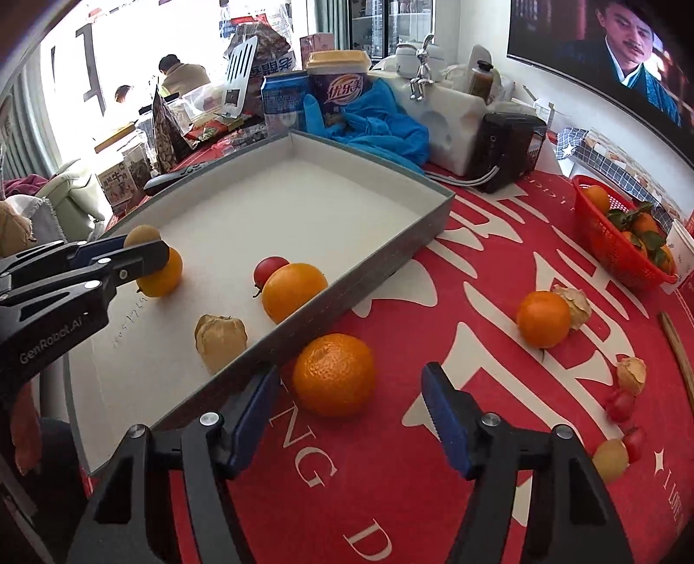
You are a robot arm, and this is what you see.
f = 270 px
**If this scene were split into depth-ordered layers for compositing, would the layer for the orange at column 333, row 378 sit below the layer for the cherry tomato at column 271, row 263?**
no

**If a portrait-mode effect kept the foreground crisp and blurred the background, which of the orange at column 333, row 378 or the cherry tomato at column 271, row 263 would end up sharper?**
the orange

**Suppose you tipped the photo onto its side so its top edge faced right. Which of the cherry tomato at column 271, row 263 or the orange at column 333, row 378 would sit nearer the right edge?**
the cherry tomato

